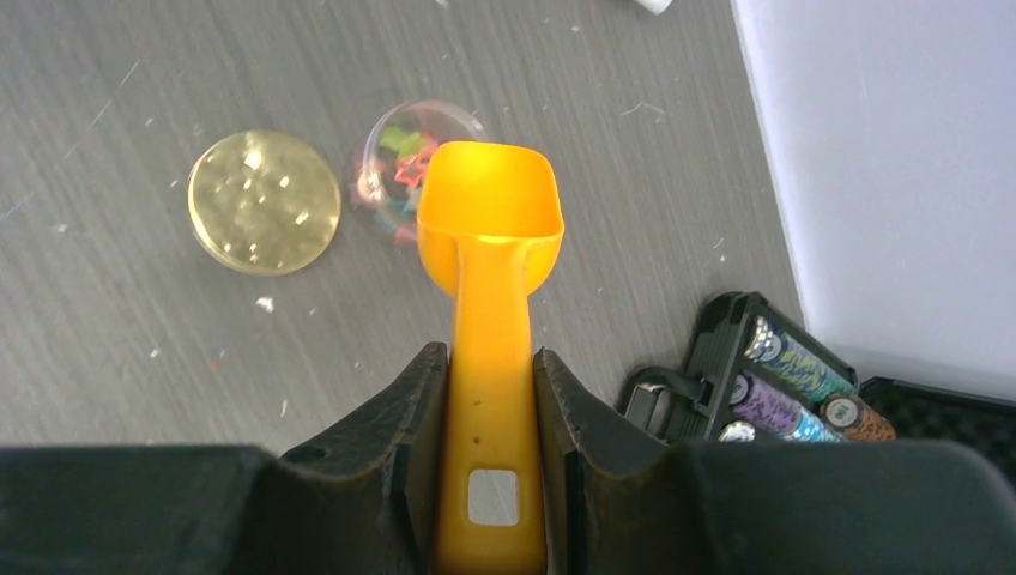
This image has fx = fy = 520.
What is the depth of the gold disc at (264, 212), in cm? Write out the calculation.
Physical size: about 8.4 cm
Endpoints: (264, 131), (264, 274)
Size in the image = 274 - 131 = 143 px
Depth = focal length * physical size / size in the image = 520 * 8.4 / 143 = 30.5 cm
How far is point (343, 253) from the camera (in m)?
0.33
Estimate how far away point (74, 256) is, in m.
0.27
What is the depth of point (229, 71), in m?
0.30
